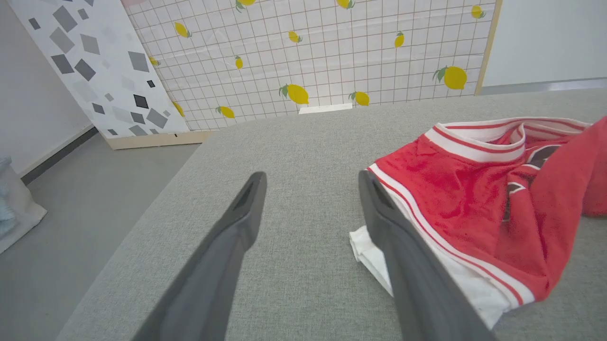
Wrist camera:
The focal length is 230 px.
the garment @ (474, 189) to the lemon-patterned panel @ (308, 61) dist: 788 millimeters.
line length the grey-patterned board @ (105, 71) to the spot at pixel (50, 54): 264 millimeters.
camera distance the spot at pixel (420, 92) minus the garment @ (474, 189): 679 millimeters.
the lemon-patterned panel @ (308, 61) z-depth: 871 millimeters.
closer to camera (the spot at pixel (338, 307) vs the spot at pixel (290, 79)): The spot at pixel (338, 307).
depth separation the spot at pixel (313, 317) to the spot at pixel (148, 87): 847 millimeters.
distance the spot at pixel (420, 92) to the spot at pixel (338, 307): 913 millimeters.
